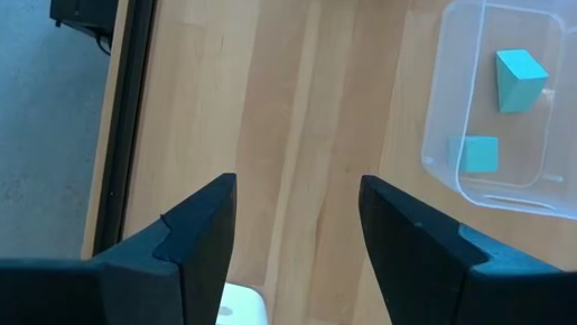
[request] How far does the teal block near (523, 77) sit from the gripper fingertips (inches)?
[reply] about 12.4 inches
